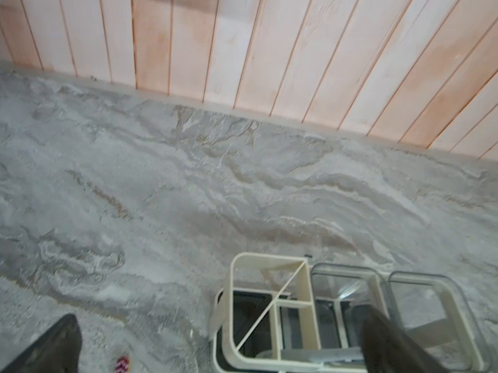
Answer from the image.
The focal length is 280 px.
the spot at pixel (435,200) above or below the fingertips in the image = above
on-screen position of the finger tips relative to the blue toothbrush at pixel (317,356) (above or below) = above
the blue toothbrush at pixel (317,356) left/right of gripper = right
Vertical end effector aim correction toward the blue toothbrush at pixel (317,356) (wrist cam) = down
